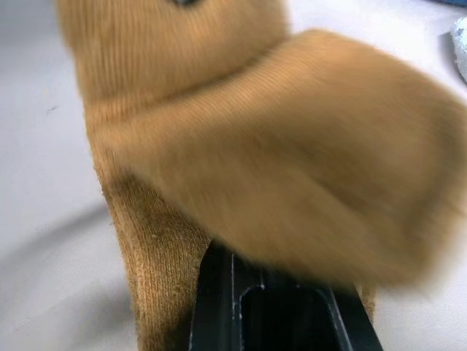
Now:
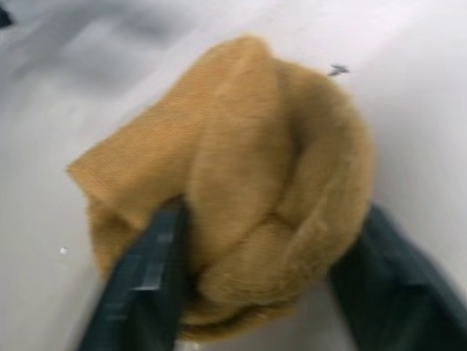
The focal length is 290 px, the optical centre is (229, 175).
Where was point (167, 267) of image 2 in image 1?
on the gripper
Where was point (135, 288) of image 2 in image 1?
on the gripper
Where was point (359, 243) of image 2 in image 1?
on the gripper
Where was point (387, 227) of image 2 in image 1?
on the gripper
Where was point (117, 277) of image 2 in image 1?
on the gripper
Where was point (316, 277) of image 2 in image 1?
on the gripper
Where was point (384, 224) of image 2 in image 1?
on the gripper
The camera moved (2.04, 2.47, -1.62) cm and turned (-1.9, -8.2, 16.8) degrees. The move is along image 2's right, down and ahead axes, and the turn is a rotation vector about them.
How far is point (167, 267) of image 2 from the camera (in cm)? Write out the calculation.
Match in image 1: it moves with the camera, so can't triangulate
Estimated depth ~ 6.5 cm
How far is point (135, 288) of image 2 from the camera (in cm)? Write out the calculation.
Match in image 1: it moves with the camera, so can't triangulate
Estimated depth ~ 6.0 cm
